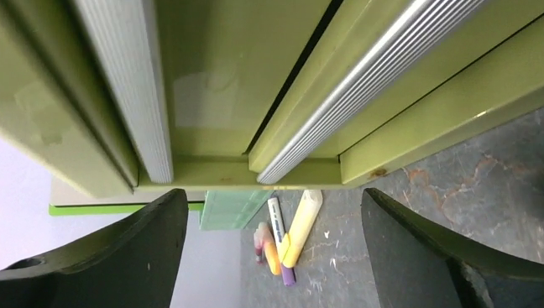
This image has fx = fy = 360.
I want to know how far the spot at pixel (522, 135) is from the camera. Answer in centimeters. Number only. 12.8
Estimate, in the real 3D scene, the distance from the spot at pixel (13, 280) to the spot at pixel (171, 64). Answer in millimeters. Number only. 80
